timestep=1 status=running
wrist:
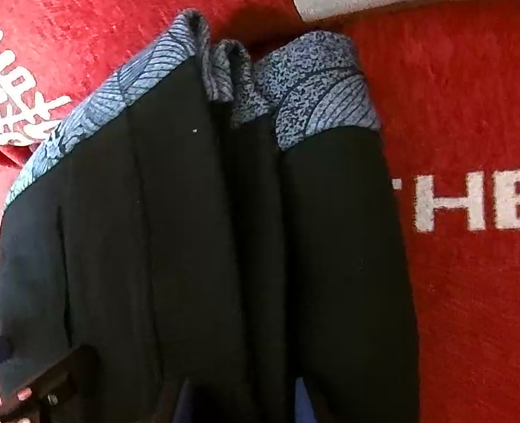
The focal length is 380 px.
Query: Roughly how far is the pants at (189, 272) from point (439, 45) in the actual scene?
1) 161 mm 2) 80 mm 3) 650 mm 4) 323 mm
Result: 1
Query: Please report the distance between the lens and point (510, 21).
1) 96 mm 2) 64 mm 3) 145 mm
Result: 3
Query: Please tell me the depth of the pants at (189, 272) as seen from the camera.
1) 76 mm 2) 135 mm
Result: 2
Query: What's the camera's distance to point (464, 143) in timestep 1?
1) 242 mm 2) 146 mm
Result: 2
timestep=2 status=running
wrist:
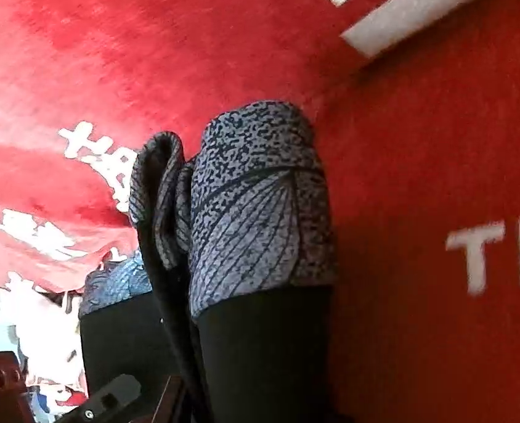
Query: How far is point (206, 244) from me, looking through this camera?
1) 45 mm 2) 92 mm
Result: 2
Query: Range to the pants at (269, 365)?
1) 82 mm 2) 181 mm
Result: 1
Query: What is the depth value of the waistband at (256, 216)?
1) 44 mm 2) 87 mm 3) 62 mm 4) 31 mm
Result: 2
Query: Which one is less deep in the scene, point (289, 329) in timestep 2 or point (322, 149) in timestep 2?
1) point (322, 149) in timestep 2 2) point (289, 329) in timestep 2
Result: 2
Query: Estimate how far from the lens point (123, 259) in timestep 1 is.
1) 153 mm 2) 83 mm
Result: 1
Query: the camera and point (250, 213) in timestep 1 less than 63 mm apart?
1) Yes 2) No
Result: 2
